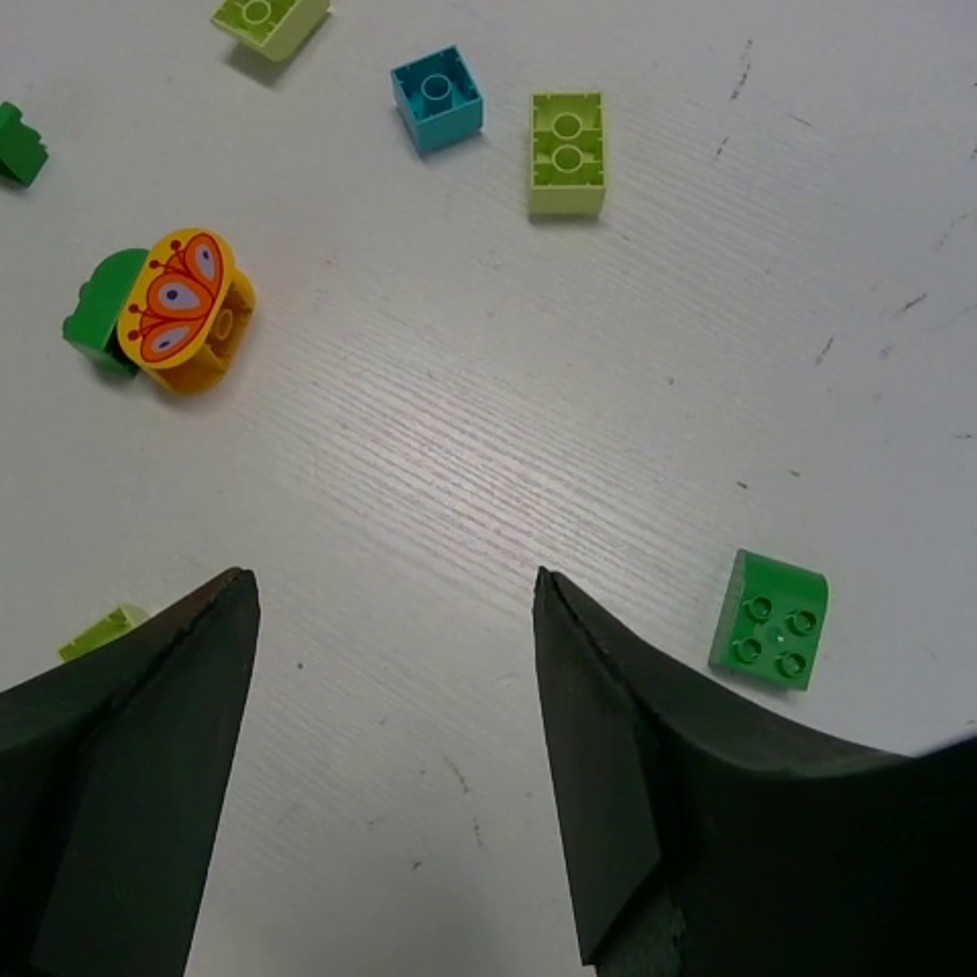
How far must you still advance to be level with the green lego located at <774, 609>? ~2.8in
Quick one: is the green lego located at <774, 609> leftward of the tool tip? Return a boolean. false
